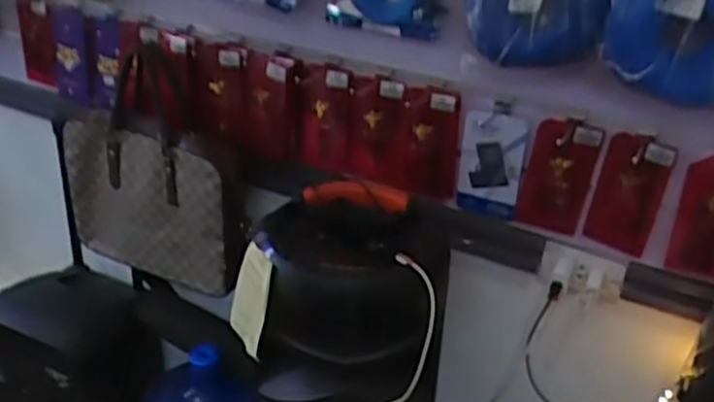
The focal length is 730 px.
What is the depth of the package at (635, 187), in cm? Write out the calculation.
Endpoints: (648, 136), (609, 246)
True size ≈ 16.5 cm
Size in pixels = √((648 - 609)² + (246 - 136)²) = 117 px
Distance from the camera = focal length × true size / size in pixels = 730 × 16.5 / 117 = 102.9 cm
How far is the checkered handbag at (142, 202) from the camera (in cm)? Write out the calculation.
Endpoints: (66, 122), (226, 292)
True size ≈ 38.2 cm
Size in pixels = √((226 - 66)² + (292 - 122)²) = 233 px
Distance from the camera = focal length × true size / size in pixels = 730 × 38.2 / 233 = 119.7 cm
